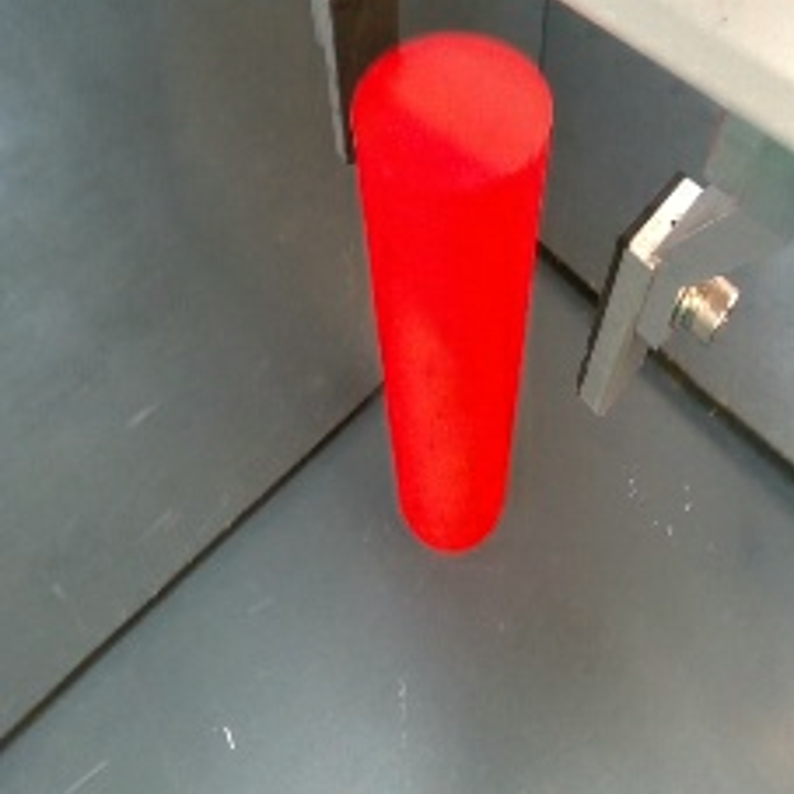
what depth is the tall bright red cylinder at
Answer in millimetres.
130 mm

To grasp the tall bright red cylinder, what opening width is needed (millimetres)?
43 mm

